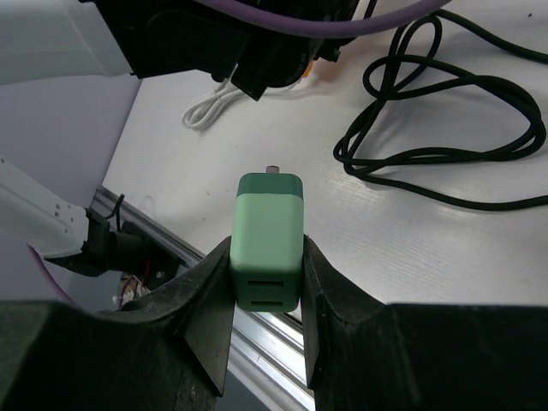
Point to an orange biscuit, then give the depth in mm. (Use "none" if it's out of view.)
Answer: none
Where in the image do you see the green charger block, and how far from the camera (in mm)? (Use "none" if it's out of view.)
Answer: (268, 235), 121 mm
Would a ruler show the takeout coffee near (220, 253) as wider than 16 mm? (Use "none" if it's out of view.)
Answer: none
